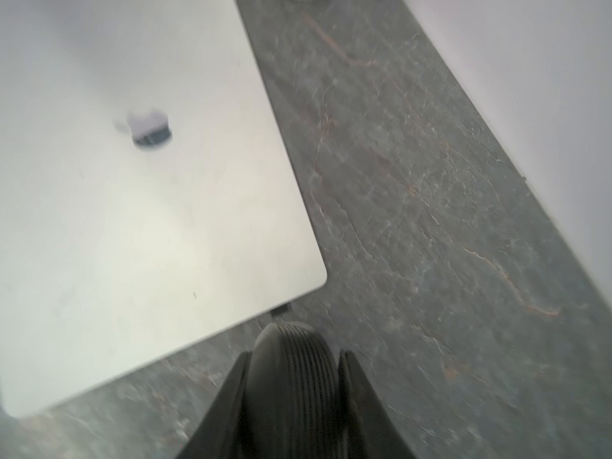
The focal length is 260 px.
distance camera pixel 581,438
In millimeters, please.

337 mm.

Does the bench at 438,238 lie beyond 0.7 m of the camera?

No.

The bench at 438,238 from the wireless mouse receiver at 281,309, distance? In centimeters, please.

20.5 cm.

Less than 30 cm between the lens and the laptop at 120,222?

Yes.

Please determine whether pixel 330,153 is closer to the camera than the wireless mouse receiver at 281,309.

No.

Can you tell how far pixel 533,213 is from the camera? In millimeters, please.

406 mm.

